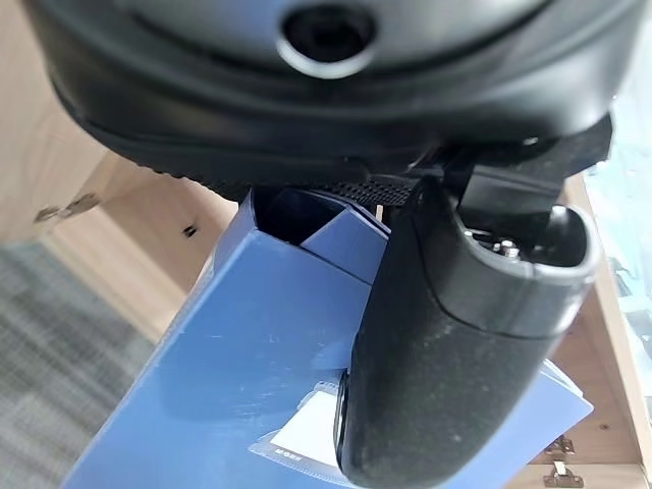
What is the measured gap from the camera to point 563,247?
0.198ft

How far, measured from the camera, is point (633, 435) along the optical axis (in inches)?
18.33

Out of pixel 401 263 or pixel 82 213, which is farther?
pixel 82 213

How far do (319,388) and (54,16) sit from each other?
12.6 cm

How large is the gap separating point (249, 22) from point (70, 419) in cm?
76.6

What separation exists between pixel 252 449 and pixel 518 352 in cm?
13.4

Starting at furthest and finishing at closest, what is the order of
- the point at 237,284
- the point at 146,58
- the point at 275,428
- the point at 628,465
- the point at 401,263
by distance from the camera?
the point at 628,465, the point at 275,428, the point at 237,284, the point at 401,263, the point at 146,58

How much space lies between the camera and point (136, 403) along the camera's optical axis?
0.128m

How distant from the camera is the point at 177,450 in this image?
14.2 cm

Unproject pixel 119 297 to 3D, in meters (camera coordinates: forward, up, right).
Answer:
(0.670, -0.089, -0.480)

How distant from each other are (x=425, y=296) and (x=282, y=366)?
0.077m

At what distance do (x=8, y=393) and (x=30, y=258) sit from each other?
0.239 meters

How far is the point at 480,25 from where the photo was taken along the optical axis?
39mm

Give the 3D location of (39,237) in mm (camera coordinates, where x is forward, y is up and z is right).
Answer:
(587, 36, -577)

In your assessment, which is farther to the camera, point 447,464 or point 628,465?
point 628,465

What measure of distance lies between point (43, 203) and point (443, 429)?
0.631m

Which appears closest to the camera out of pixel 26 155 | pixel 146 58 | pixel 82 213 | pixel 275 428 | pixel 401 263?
pixel 146 58

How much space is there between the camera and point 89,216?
24.10 inches

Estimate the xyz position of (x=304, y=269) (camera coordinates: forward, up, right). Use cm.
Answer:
(9.0, -0.4, -1.1)

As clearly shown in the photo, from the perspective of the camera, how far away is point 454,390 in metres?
0.067

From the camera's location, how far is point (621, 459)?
48.2 cm

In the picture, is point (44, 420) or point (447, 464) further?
point (44, 420)

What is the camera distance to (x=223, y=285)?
3.69 inches
